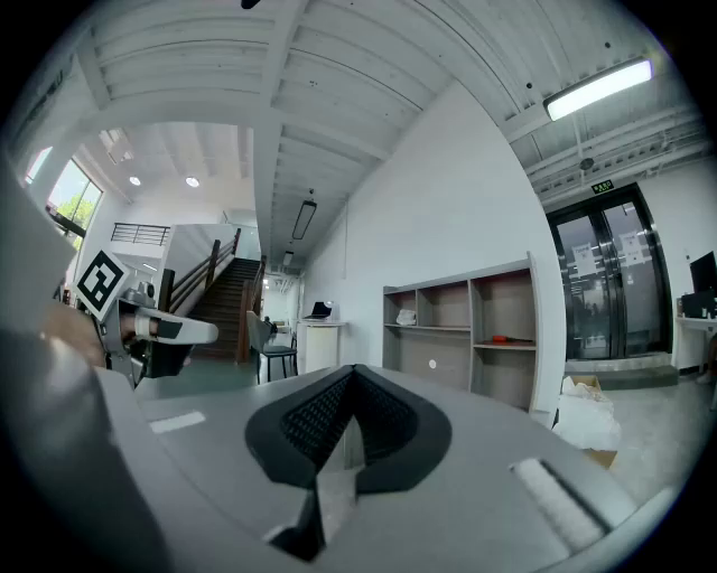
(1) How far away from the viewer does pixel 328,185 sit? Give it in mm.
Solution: 1699
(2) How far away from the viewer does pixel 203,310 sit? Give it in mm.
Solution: 2776
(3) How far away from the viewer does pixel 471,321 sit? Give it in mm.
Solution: 536
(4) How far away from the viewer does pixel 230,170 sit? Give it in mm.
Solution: 2573
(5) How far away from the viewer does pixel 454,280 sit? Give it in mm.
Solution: 595
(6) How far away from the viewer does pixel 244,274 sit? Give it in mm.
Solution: 3943
